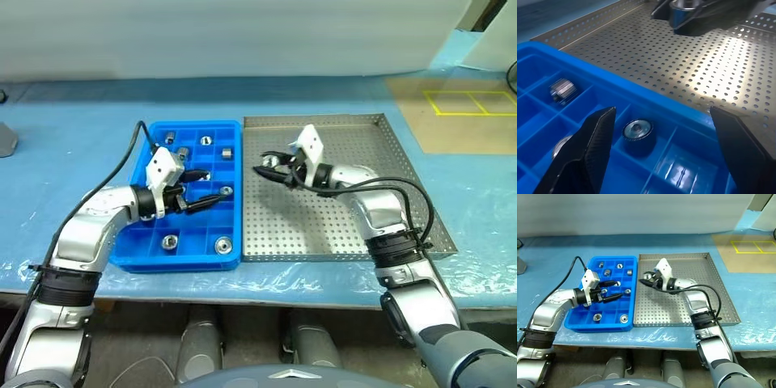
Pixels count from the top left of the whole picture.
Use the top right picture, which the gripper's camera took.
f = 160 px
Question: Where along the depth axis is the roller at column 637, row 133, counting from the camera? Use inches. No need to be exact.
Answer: 6

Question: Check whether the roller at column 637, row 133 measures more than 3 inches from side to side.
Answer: no

